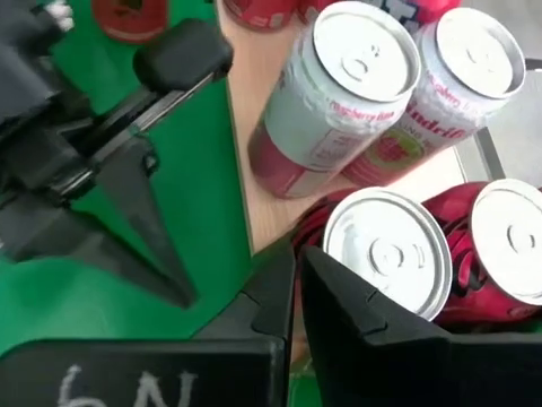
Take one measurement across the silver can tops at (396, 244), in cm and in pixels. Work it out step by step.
Physical size ≈ 5.0 cm
Endpoints: (339, 204), (451, 283)
Apparent size = √((451 - 339)² + (283 - 204)²) = 137 px
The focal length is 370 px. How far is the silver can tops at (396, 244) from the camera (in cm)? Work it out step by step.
Depth = focal length × physical size / apparent size = 370 × 5.0 / 137 = 13.5 cm
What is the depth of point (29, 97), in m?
0.103
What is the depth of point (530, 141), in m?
1.660
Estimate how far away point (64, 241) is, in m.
0.151
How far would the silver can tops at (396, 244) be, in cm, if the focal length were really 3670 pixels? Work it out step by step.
Depth = focal length × physical size / apparent size = 3670 × 5.0 / 137 = 133.9 cm
